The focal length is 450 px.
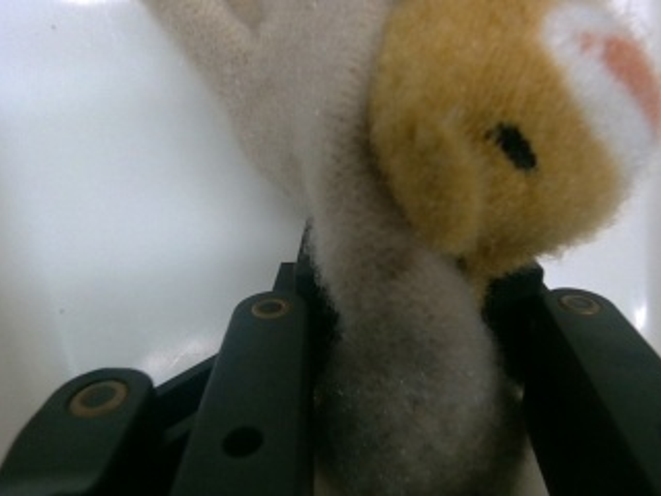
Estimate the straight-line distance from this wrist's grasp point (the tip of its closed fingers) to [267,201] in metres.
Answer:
0.035

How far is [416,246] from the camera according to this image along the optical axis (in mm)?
70

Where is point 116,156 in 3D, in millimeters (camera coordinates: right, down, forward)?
(-53, -23, 116)

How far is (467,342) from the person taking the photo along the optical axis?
7.2cm

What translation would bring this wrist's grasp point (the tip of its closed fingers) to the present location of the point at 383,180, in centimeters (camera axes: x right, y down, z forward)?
(-0.6, -0.6, -3.8)

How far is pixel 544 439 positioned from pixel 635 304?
10.4 cm

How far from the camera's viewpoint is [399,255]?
0.070m

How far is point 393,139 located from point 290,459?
0.045 m

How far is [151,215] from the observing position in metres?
0.120

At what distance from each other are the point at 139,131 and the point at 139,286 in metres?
0.040

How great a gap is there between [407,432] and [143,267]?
0.083 m

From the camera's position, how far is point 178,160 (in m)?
0.118

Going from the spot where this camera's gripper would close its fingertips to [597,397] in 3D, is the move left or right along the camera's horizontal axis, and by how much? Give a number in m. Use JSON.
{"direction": "right", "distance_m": 0.020}

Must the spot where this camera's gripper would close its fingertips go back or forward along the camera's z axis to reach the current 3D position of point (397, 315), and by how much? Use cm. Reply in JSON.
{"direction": "back", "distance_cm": 3.5}

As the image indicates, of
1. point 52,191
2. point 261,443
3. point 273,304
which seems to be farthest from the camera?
point 52,191

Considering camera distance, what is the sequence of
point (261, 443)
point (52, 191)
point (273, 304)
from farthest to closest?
point (52, 191)
point (273, 304)
point (261, 443)

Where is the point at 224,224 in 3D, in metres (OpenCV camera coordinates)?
(-0.028, -0.006, 0.122)

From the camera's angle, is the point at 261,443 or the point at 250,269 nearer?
the point at 261,443

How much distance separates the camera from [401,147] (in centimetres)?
6.6

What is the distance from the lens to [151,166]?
0.387 ft

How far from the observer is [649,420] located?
5.0 centimetres

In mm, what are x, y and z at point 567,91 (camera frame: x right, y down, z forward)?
(32, -21, 58)

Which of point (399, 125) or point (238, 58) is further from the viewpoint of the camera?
point (238, 58)

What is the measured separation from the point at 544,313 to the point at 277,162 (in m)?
0.059

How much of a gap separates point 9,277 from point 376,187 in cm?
10.0

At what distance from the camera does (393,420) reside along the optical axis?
0.072 meters

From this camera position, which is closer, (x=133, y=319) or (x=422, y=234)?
(x=422, y=234)
